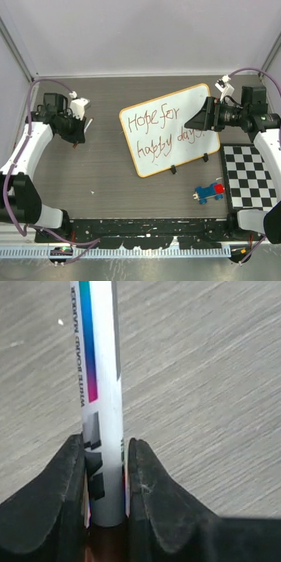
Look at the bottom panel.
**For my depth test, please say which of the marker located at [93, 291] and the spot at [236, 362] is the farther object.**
spot at [236, 362]

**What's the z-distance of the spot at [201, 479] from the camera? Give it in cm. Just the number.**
30.4

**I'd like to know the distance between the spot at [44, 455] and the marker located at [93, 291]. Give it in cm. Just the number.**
19.1

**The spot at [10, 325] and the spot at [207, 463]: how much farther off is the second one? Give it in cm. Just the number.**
5.3

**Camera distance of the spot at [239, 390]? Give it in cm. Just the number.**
28.7

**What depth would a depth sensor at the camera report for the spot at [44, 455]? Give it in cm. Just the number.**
27.9

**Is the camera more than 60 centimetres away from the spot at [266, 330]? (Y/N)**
N

